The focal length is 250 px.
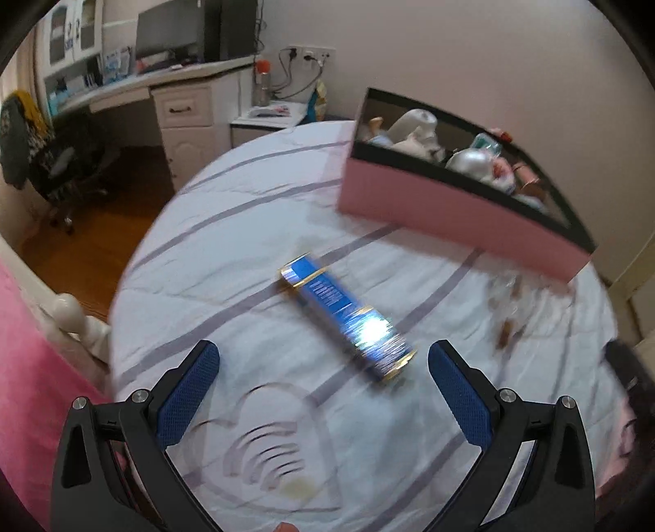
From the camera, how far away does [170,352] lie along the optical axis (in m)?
0.104

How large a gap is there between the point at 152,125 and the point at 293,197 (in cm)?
200.9

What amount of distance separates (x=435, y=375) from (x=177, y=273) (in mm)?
147

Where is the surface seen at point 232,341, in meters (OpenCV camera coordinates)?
(-0.043, 0.035, 0.113)

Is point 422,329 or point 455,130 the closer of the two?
point 422,329

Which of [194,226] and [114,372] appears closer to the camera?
[114,372]

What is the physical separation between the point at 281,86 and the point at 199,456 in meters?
1.476

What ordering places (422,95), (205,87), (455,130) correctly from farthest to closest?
(422,95) > (205,87) > (455,130)

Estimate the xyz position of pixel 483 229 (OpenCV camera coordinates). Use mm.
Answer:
(130, -32, 170)

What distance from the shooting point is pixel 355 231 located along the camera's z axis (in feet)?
0.567

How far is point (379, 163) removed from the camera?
15.3 cm

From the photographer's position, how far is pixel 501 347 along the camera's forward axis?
0.128 metres

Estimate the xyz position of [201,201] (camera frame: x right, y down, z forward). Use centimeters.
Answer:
(-9.1, -5.2, 17.3)

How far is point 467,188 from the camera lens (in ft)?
0.490

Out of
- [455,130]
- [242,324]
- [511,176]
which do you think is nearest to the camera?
[242,324]

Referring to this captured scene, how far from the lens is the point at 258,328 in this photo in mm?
120

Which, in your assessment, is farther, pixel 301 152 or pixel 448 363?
pixel 301 152

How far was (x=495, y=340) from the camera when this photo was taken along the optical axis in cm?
13.1

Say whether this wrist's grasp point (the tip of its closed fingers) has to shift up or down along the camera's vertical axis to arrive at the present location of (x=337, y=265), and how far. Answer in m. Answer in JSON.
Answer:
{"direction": "up", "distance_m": 0.037}

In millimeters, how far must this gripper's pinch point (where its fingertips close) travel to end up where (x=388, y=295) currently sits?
46

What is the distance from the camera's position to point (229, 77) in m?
0.780

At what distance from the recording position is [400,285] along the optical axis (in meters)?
0.149

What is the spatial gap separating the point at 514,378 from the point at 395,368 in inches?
3.66

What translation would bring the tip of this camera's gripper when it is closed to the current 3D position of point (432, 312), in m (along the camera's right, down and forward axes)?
(0.067, -0.009, 0.009)

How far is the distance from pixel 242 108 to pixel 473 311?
127.1cm

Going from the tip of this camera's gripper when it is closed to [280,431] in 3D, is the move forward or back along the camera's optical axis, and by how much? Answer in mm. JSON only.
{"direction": "back", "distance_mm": 40}
